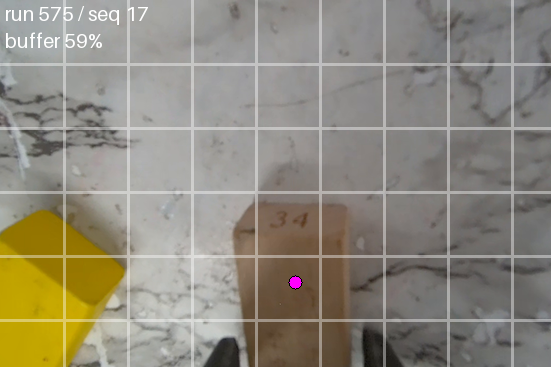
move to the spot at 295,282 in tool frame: Right 0.0cm, up 3.2cm, back 0.6cm
